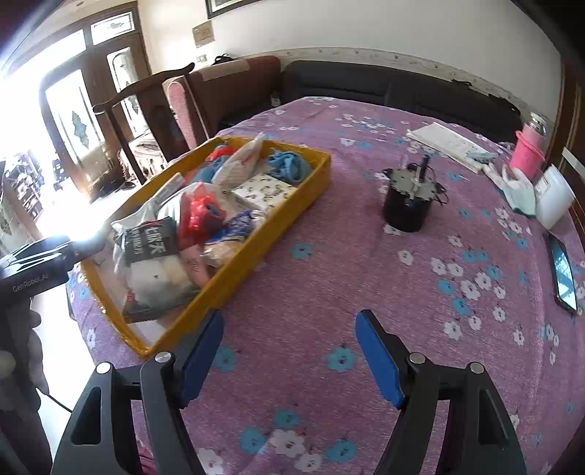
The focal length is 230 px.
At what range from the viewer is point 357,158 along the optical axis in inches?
13.50

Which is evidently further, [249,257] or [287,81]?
[287,81]

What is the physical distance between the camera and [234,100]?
125.9 centimetres

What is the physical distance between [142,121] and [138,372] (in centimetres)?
348.5

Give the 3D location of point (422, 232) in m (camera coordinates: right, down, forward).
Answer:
(0.159, -0.024, 0.234)

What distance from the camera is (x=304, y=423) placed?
0.429ft

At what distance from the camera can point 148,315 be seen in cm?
17.3

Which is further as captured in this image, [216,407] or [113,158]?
[113,158]

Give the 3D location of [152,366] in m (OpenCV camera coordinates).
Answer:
(-0.049, 0.041, 0.062)

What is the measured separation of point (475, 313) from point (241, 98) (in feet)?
5.539

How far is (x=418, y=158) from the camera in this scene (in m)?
0.341

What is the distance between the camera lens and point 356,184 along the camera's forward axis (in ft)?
0.983

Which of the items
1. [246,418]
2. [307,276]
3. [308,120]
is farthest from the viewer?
[308,120]

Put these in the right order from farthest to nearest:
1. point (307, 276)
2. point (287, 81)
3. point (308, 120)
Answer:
point (287, 81), point (308, 120), point (307, 276)

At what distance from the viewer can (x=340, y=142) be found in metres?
0.377

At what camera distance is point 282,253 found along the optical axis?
235 millimetres

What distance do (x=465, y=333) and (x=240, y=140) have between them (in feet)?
1.365

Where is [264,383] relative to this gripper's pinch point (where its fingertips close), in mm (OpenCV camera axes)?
(-20, 66, 24)

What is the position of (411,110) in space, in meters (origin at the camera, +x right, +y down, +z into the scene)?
(0.770, -0.894, 1.048)

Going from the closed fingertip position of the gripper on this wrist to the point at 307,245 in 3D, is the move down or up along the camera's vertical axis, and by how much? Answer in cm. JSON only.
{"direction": "up", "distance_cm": 4.4}

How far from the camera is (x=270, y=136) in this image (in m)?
0.422

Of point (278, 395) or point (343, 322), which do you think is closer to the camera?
point (278, 395)

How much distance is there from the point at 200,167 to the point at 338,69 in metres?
1.452

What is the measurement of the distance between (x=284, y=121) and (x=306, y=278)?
17.73 inches

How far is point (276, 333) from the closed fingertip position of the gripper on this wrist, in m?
0.061

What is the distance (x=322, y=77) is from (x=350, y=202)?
1.517 m

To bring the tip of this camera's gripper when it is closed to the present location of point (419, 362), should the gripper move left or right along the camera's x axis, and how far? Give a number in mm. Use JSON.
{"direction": "right", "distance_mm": 47}
